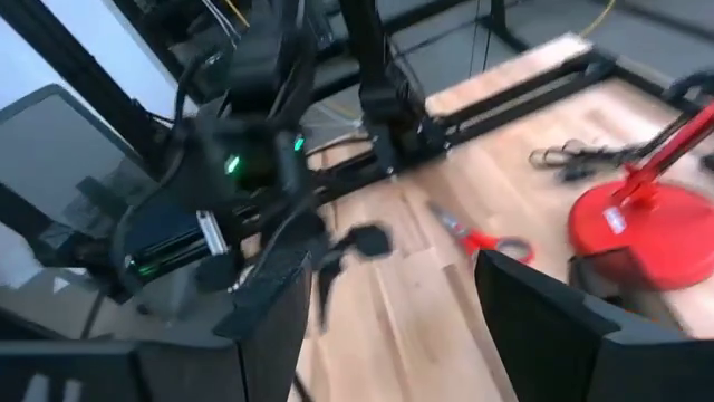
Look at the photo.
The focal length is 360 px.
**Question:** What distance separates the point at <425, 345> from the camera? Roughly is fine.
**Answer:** 43 centimetres or so.

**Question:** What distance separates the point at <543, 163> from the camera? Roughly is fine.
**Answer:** 55 centimetres or so.

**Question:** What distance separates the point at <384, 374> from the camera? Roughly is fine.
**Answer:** 43 centimetres or so.

